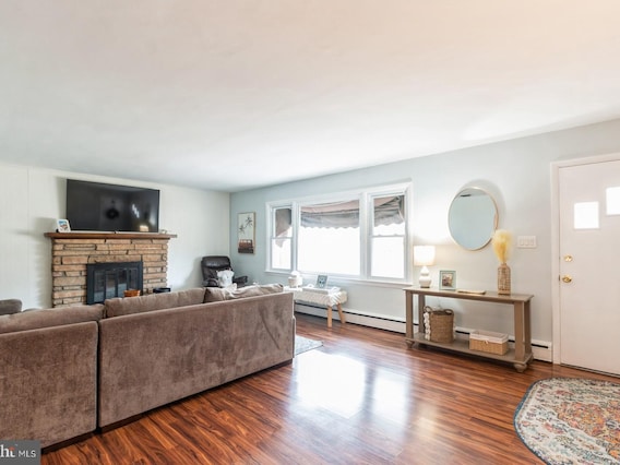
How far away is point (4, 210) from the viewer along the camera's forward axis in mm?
4676

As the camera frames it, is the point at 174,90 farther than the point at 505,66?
Yes

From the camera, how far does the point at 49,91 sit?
96.4 inches

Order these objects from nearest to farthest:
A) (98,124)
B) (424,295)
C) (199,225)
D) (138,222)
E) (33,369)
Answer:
(33,369)
(98,124)
(424,295)
(138,222)
(199,225)

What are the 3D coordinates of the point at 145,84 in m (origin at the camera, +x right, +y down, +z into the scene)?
(-1.19, -1.07, 2.35)

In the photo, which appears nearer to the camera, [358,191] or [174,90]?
[174,90]

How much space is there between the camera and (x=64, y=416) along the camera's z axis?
1941 millimetres

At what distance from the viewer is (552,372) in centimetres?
300

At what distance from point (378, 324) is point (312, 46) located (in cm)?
377

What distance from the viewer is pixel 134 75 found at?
2220mm

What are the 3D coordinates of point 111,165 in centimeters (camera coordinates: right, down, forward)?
(-293, -99, 480)

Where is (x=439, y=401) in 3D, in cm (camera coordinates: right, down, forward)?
(101, 131, 249)

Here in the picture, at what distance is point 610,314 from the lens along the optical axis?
2.96m

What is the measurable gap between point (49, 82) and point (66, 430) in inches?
91.5

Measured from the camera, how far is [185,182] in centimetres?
615

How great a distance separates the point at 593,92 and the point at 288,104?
2345 mm

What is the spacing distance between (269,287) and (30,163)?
416cm

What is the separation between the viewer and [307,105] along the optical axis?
8.78ft

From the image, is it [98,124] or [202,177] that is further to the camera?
[202,177]

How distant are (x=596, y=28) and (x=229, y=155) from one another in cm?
360

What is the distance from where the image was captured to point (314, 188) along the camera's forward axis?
5566mm

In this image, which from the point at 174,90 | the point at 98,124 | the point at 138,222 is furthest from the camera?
the point at 138,222

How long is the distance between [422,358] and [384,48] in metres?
2.98
